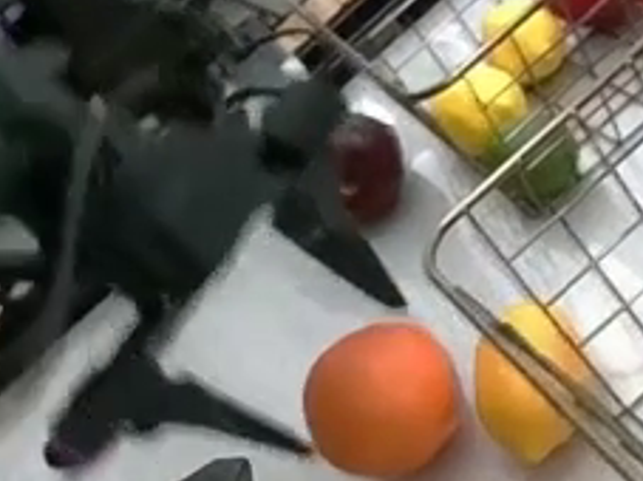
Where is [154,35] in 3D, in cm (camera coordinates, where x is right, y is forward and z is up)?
(-11.3, 66.2, 13.9)

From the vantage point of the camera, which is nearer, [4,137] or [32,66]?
[4,137]

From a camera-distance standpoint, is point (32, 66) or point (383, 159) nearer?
point (32, 66)

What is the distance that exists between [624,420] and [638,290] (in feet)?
0.239

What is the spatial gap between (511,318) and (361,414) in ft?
0.267

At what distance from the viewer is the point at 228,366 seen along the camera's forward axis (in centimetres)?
60.6

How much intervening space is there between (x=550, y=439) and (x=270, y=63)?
1.559 feet

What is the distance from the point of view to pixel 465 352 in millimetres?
484

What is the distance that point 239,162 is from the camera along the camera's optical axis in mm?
343

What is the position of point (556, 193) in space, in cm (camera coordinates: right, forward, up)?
(13.2, 51.2, 2.6)

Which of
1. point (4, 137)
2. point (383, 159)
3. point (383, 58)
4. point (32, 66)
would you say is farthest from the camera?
point (383, 58)

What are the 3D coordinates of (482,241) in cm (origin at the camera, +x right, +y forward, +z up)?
(9.4, 53.0, -0.2)

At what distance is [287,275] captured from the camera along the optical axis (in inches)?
24.82

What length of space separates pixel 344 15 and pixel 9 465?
1.446ft

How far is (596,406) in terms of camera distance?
0.379 metres

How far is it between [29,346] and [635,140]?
512mm

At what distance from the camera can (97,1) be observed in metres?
0.637

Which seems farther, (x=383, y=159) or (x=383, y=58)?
(x=383, y=58)

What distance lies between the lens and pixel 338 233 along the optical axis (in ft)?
1.352

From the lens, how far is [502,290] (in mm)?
496

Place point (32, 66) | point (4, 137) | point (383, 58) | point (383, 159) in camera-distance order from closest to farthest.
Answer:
point (4, 137) → point (32, 66) → point (383, 159) → point (383, 58)

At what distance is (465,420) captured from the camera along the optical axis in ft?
1.485

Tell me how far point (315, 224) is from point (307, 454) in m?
0.103
